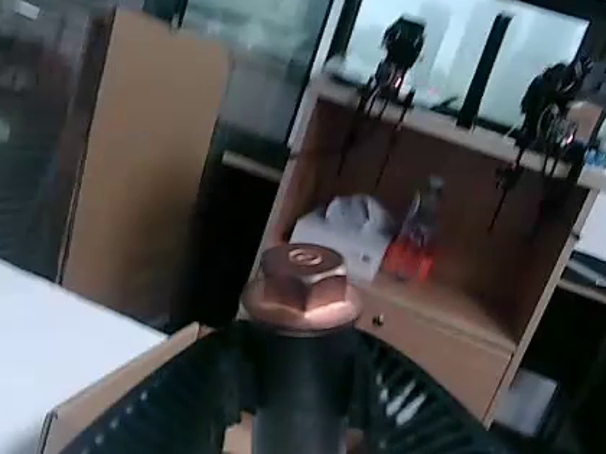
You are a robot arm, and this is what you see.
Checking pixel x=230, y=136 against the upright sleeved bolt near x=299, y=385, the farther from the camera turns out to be pixel x=230, y=136.
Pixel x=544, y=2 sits 6 ft from the camera.
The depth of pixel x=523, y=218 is 4 ft.
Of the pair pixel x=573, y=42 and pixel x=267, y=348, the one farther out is pixel x=573, y=42.
